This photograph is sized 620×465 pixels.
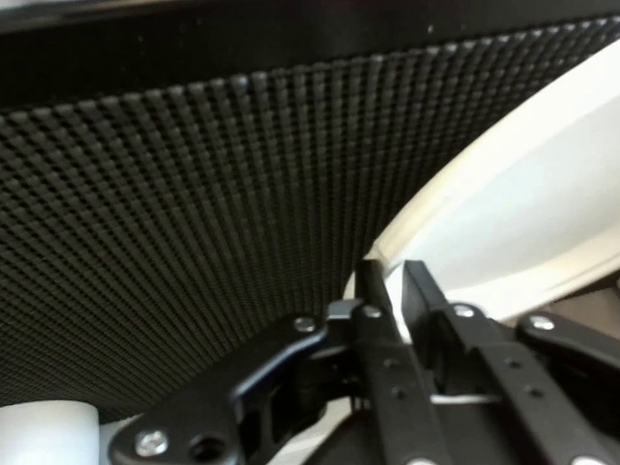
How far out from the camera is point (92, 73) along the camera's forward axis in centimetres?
10.9

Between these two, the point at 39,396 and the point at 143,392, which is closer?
the point at 39,396

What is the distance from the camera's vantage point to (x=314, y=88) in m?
0.130

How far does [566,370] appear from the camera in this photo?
0.114m

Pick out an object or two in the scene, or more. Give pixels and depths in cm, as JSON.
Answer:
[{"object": "white plate", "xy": [577, 175], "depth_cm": 17.8}]

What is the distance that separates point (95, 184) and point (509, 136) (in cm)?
12.1

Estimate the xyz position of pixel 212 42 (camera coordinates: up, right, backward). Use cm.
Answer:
(4.5, -2.3, -11.1)

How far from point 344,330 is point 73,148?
8.8cm

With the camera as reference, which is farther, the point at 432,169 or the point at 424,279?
the point at 432,169

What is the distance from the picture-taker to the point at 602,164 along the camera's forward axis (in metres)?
0.177

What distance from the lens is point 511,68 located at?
14.5 centimetres

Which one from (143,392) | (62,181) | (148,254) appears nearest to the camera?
(62,181)

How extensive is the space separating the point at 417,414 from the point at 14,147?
0.117 meters

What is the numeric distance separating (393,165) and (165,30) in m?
0.094

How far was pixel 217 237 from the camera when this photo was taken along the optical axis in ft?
0.602

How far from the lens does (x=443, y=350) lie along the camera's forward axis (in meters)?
0.127

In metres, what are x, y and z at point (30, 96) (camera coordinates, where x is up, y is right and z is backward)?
(0.032, -0.065, -0.111)

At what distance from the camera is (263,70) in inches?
4.76
